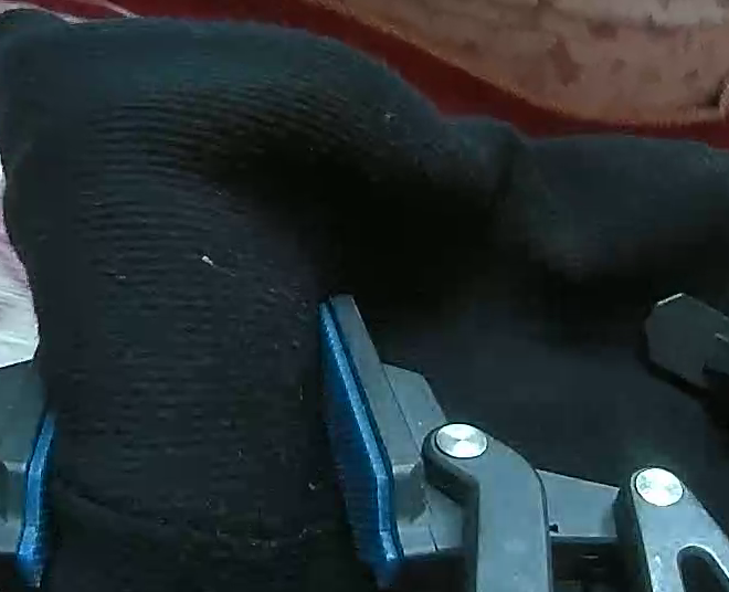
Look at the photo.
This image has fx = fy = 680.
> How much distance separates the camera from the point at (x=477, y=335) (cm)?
about 15.3 cm
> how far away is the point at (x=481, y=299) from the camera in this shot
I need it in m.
about 0.154 m
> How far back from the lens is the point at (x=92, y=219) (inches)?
about 3.5 in
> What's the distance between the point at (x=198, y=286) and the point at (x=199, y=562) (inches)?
about 1.5 in
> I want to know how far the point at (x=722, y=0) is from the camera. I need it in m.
about 0.555 m
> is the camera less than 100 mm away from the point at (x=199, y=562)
yes
